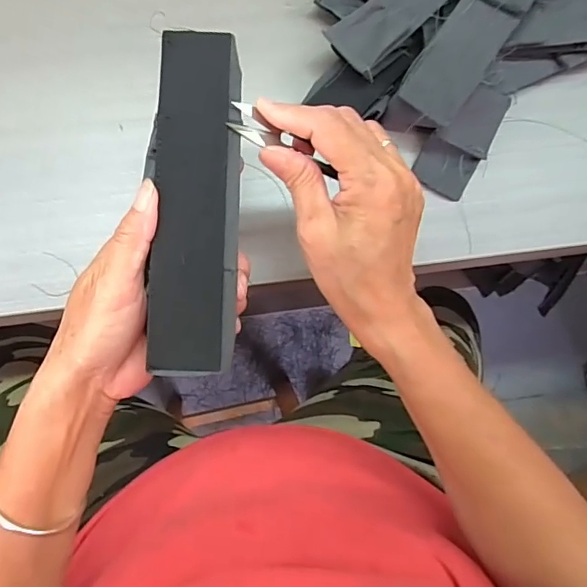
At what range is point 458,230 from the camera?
1.319ft

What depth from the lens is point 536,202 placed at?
1.354 feet

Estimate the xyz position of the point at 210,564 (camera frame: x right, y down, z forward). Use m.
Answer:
(-0.044, 0.139, 0.267)

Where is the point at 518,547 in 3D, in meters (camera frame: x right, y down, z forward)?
(0.122, 0.137, 0.295)

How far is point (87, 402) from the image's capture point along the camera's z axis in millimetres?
270

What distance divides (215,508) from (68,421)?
102 mm

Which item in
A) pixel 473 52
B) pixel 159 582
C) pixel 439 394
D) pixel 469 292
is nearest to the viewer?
pixel 159 582

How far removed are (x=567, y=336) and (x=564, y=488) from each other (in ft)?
2.966

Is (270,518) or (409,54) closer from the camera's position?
(270,518)

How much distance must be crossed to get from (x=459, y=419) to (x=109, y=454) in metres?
0.303

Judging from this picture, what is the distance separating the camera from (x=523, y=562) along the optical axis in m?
0.294

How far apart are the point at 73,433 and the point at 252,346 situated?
0.820 m

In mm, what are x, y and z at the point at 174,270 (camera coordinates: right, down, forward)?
(-62, -12, 251)

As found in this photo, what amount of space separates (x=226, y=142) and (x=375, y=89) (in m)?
0.177

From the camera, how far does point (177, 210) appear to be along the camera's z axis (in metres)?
0.249

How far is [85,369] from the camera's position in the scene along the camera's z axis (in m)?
0.255

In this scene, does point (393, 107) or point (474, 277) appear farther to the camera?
point (474, 277)

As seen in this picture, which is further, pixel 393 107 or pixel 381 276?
pixel 393 107

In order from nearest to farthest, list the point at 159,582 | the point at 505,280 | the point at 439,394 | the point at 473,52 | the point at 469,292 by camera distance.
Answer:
the point at 159,582 → the point at 439,394 → the point at 473,52 → the point at 505,280 → the point at 469,292

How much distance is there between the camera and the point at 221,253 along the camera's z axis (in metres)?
0.255

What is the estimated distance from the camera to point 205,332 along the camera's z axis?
25.5cm

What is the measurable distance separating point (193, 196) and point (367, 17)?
0.221 m

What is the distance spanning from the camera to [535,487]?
0.293 m
